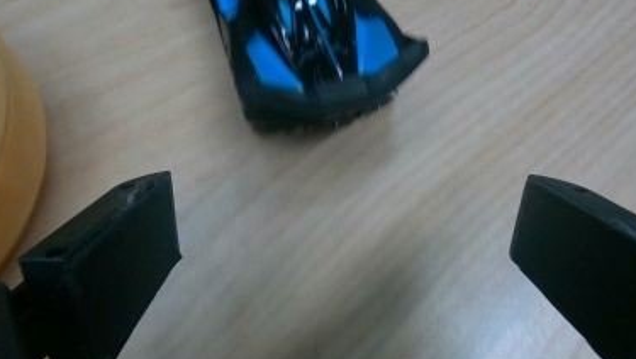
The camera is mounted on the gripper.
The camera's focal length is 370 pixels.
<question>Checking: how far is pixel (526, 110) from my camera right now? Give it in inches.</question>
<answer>Around 6.3 inches.</answer>
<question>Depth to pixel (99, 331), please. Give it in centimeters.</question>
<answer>Around 6.4 centimeters.</answer>
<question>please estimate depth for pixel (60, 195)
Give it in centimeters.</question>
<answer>Around 13.8 centimeters.</answer>
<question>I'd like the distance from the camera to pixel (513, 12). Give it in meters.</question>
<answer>Around 0.183 meters.</answer>
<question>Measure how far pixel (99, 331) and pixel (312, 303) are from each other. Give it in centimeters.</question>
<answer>Around 7.2 centimeters.</answer>
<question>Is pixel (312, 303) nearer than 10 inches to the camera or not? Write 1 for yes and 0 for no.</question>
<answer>1</answer>
